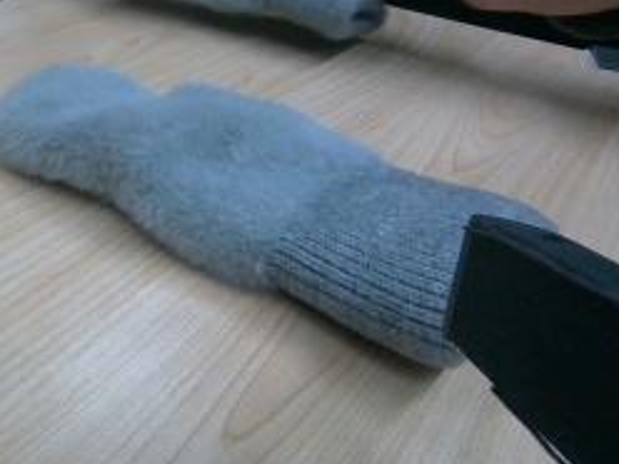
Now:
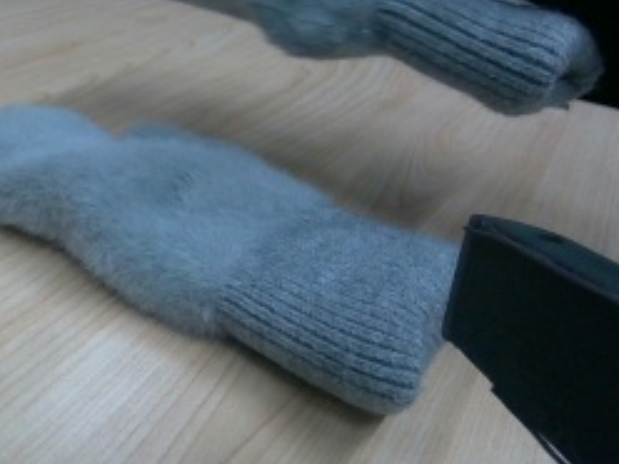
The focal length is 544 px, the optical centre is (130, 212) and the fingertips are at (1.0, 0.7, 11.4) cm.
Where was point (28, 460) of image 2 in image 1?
[83, 401]
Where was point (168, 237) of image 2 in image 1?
[219, 190]
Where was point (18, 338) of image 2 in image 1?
[69, 288]
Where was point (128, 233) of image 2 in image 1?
[179, 186]
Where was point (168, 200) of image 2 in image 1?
[218, 155]
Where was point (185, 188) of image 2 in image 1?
[235, 143]
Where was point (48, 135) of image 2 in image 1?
[96, 92]
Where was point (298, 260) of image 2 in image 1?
[353, 213]
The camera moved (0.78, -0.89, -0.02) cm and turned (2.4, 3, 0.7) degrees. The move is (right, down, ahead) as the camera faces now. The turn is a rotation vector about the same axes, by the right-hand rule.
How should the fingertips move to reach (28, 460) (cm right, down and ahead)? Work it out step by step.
Same point in image 1: (83, 401)
Lens distortion: small
Corrected for the turn = (83, 401) rotated by (-2.4, -3, -0.7) degrees = (56, 429)
Disparity in y = 429 − 460 = -31 px
Pixels from centre = 429 − 212 = 217 px
Depth = (focal length × move down − pixels from centre × move ahead) ÷ disparity = (544 × (-0.89) − 217 × (-0.02)) ÷ (-31) = (-484.16 − (-4.34)) ÷ (-31) = -479.82 ÷ (-31) = 15.5 cm
Right of the camera = (x − centre x) × depth ÷ focal length = (28 − 130) × 15.5 ÷ 544 = -2.9 cm
Down from the camera = (y − centre y) × depth ÷ focal length = (460 − 212) × 15.5 ÷ 544 = 7.1 cm
From the fingertips = (right, down, depth) − fingertips = (-2.9, 7.1, 15.5) − (1.0, 0.7, 11.4) = (-3.9, 6.4, 4.1) cm
Between the fingers? no
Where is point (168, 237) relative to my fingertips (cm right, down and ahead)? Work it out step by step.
Same point in image 1: (219, 190)
Lens distortion: small
Corrected for the turn = (219, 190) rotated by (-2.4, -3, -0.7) degrees = (190, 212)
Disparity in y = 212 − 237 = -25 px
Pixels from centre = 212 − 212 = 0 px
Depth = (focal length × move down − pixels from centre × move ahead) ÷ disparity = (544 × (-0.89) − 0 × (-0.02)) ÷ (-25) = (-484.16 − 0) ÷ (-25) = -484.16 ÷ (-25) = 19.4 cm
Right of the camera = (x − centre x) × depth ÷ focal length = (168 − 130) × 19.4 ÷ 544 = 1.4 cm
Down from the camera = (y − centre y) × depth ÷ focal length = (237 − 212) × 19.4 ÷ 544 = 0.9 cm
From the fingertips = (right, down, depth) − fingertips = (1.4, 0.9, 19.4) − (1.0, 0.7, 11.4) = (0.4, 0.2, 8.0) cm
Between the fingers? no
